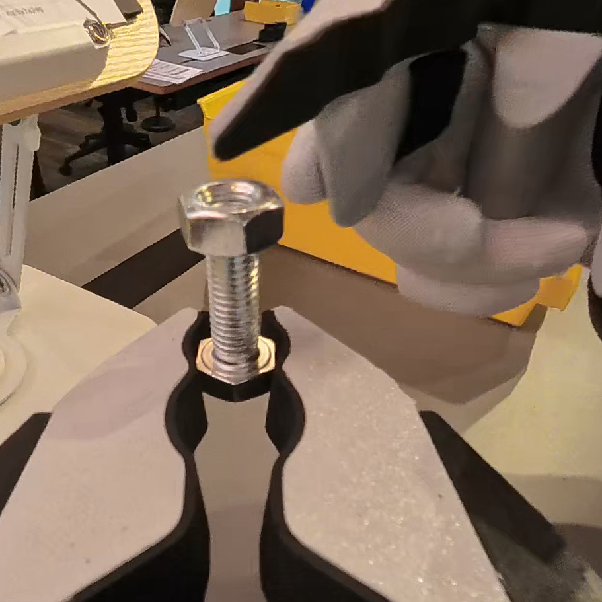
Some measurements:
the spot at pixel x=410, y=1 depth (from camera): 13.8 centimeters
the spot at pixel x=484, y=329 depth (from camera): 40.8 centimeters
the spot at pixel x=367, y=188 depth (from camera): 16.3 centimeters
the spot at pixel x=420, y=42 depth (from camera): 14.6 centimeters
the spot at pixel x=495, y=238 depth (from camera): 17.4 centimeters
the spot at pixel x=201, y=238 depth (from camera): 9.0 centimeters
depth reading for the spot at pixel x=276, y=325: 12.0 centimeters
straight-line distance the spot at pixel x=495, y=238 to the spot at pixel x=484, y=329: 24.8 centimeters
